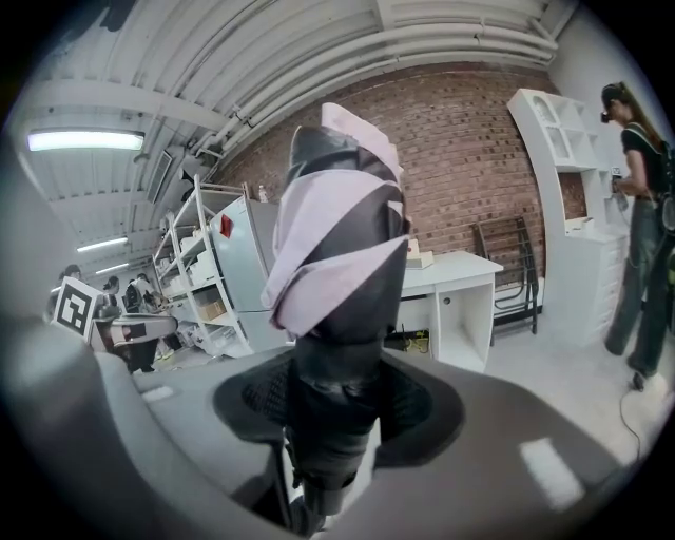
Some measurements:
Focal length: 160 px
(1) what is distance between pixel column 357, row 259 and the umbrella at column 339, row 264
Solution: 8 millimetres.
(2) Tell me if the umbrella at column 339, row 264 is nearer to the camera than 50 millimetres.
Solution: No.
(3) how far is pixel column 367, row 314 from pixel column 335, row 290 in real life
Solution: 18 millimetres.
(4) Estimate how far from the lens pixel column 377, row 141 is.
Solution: 76 millimetres.
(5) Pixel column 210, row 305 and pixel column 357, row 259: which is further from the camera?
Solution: Pixel column 210, row 305.
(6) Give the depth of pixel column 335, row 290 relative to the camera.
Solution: 64 millimetres.
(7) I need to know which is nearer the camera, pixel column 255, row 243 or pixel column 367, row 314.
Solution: Pixel column 367, row 314.
